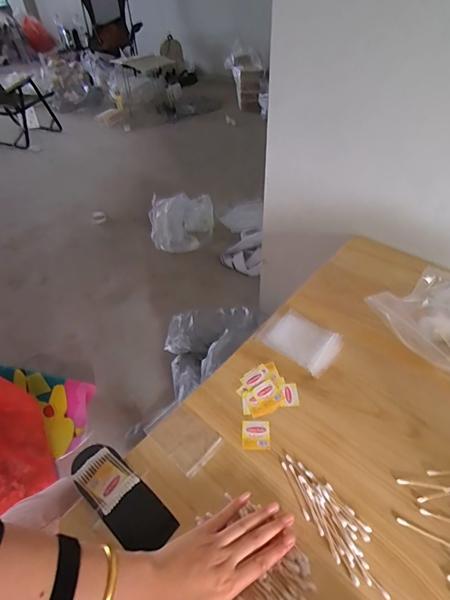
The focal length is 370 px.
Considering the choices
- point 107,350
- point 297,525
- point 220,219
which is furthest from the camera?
point 220,219

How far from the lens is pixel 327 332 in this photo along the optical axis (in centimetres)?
62.9

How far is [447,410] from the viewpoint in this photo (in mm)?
535

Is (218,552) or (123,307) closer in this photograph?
(218,552)

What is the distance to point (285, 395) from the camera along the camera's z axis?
1.876 feet

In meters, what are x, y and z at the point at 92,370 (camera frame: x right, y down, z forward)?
(-0.444, 0.236, 1.233)

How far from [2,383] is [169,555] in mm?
732

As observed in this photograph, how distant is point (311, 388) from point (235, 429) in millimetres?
136

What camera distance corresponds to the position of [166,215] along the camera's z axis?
5.290 feet

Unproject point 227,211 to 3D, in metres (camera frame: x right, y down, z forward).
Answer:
(0.012, -0.491, 2.031)

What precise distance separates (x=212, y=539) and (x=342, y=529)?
15.3 centimetres

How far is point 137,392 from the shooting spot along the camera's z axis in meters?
1.220

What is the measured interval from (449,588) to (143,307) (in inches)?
50.69

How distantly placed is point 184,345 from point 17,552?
876mm

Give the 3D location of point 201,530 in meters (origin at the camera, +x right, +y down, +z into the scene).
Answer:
(-0.027, 0.268, 0.428)

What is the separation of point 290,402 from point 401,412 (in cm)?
16.0

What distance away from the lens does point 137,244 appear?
1.705 m

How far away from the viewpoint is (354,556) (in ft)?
1.359

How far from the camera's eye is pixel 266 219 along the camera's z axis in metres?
1.054

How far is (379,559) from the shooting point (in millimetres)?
417

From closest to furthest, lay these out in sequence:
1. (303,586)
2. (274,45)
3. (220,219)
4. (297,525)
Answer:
(303,586)
(297,525)
(274,45)
(220,219)

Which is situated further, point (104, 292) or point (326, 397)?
point (104, 292)
